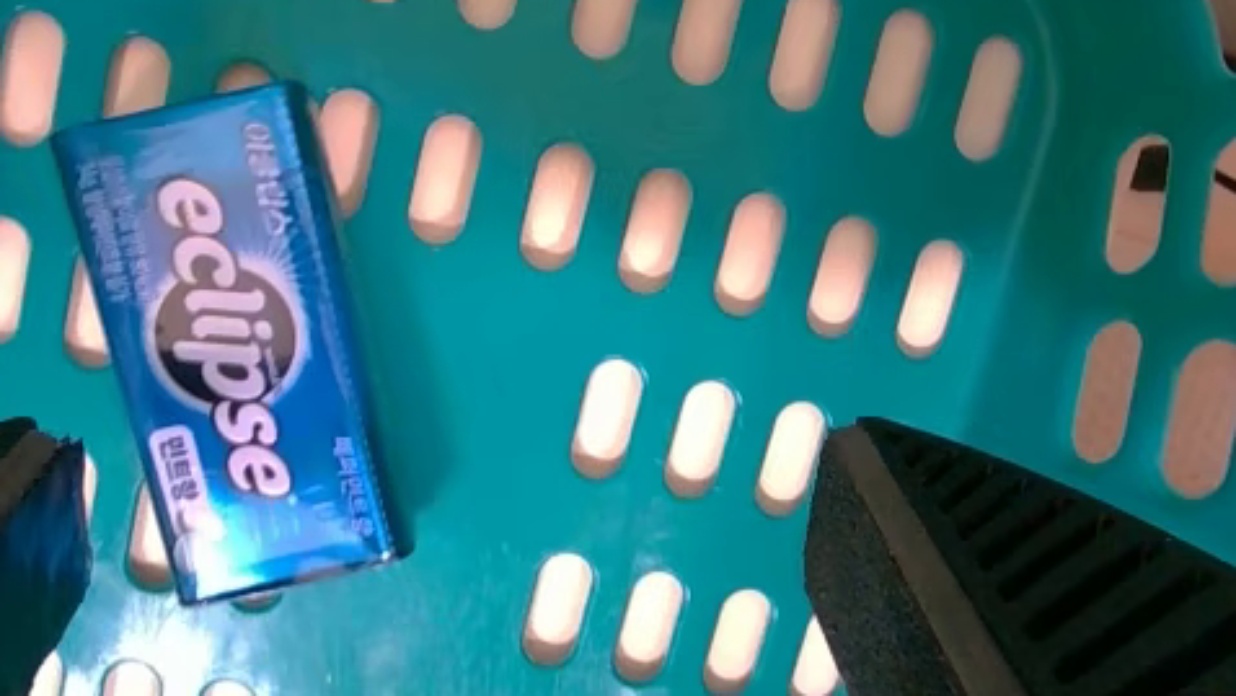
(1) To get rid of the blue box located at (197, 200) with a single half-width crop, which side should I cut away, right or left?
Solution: left
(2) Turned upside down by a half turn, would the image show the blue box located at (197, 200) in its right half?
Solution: yes
